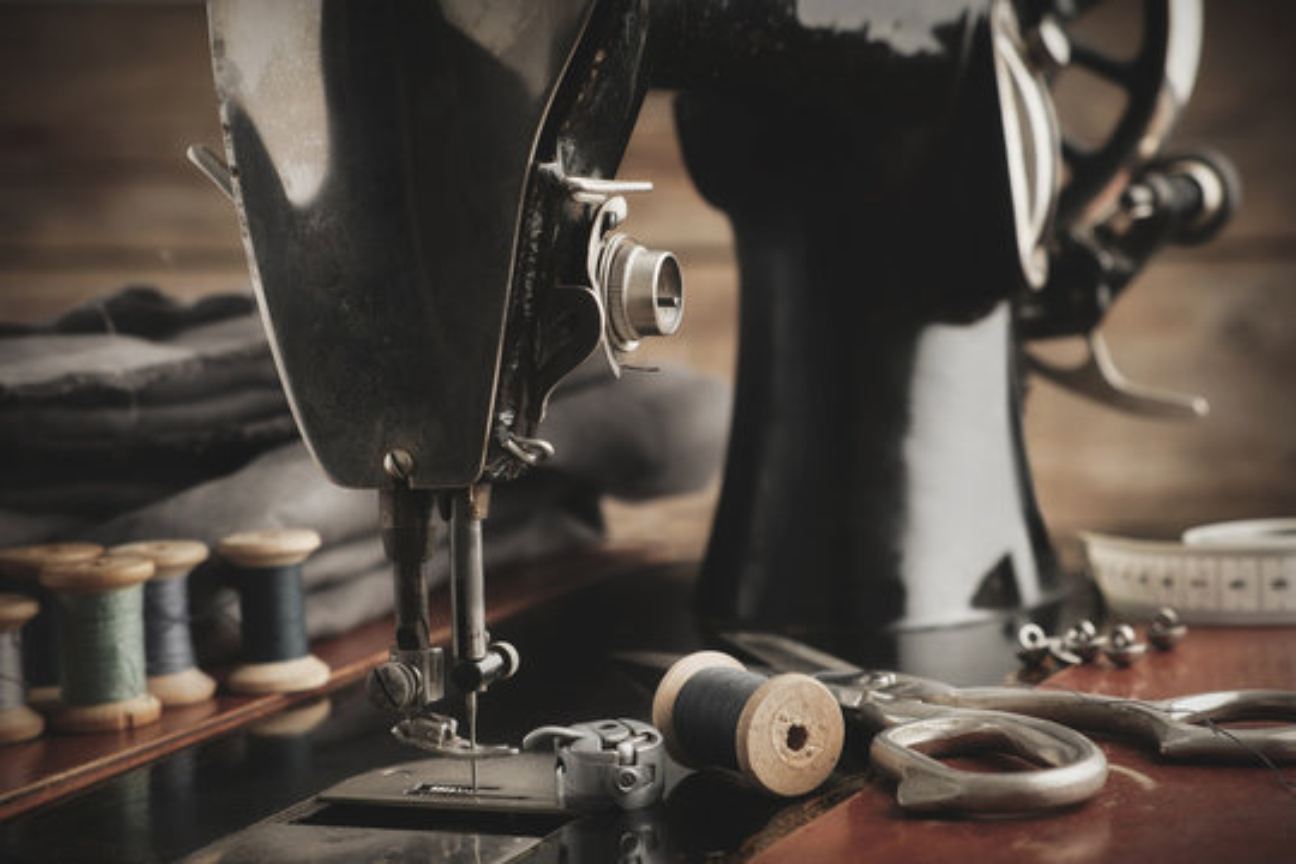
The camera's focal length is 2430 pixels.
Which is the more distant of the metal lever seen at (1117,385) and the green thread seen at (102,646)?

The metal lever

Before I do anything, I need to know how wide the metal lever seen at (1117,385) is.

Roughly 1.1 cm

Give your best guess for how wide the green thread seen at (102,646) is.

Roughly 2.0 cm

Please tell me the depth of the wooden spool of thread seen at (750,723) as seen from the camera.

Roughly 50.2 cm

